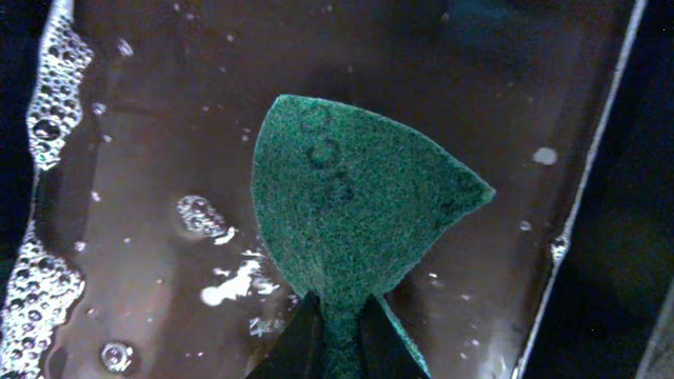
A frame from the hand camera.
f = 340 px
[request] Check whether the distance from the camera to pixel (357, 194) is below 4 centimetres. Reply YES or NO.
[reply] NO.
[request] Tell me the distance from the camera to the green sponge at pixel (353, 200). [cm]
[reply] 8.6 centimetres.
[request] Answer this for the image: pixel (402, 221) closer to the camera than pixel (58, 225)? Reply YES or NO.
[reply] YES.
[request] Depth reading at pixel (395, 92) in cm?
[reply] 11.3 centimetres.
